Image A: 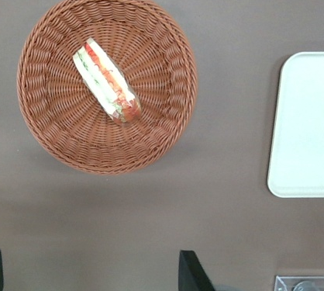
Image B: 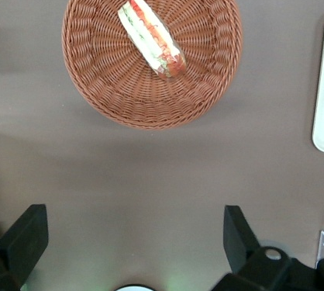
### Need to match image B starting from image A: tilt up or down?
down

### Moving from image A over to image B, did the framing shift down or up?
down

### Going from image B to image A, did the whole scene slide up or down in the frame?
down

